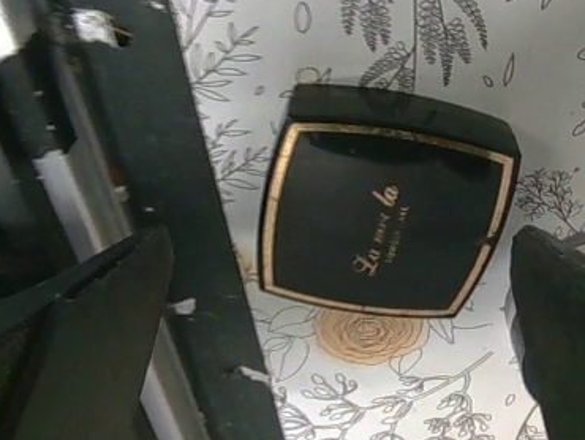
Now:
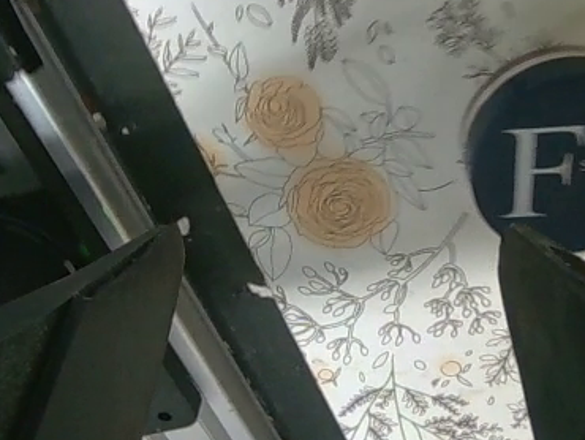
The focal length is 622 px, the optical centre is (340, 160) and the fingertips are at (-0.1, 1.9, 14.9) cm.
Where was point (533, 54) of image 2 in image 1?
out of view
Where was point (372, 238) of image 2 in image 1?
[392, 360]
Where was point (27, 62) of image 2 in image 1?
[64, 141]
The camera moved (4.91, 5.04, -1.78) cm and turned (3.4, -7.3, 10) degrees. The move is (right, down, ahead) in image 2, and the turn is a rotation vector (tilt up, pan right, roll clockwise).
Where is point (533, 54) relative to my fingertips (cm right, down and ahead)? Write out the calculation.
Match in image 1: out of view, so can't triangulate
Estimated depth ≈ 19.9 cm
Right of the camera = (x - centre x) × depth / focal length = (533 - 340) × 19.9 / 622 = 6.2 cm
Down from the camera = (y - centre y) × depth / focal length = (54 - 160) × 19.9 / 622 = -3.4 cm
Offset = (right, down, depth) - fingertips = (6.2, -3.4, 19.9) - (-0.1, 1.9, 14.9) = (6.3, -5.3, 5.0) cm
Between the fingers? no
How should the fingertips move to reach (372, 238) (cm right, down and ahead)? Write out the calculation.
Match in image 1: (392, 360)
Lens distortion: small
Without the rotation = (392, 360) rotated by (-3.4, 7.3, -10) degrees = (514, 387)
Parallax in y = 387 - 238 = 149 px
Pixels from centre = 387 - 160 = 227 px
Depth = (focal length × move down - pixels from centre × move ahead) / parallax = (622 × 5.04 - 227 × (-1.78)) / 149 = (3134.88 - (-404.06)) / 149 = 3538.94 / 149 = 23.8 cm
Right of the camera = (x - centre x) × depth / focal length = (372 - 340) × 23.8 / 622 = 1.2 cm
Down from the camera = (y - centre y) × depth / focal length = (238 - 160) × 23.8 / 622 = 3.0 cm
Offset = (right, down, depth) - fingertips = (1.2, 3.0, 23.8) - (-0.1, 1.9, 14.9) = (1.3, 1.1, 8.9) cm
Between the fingers? no
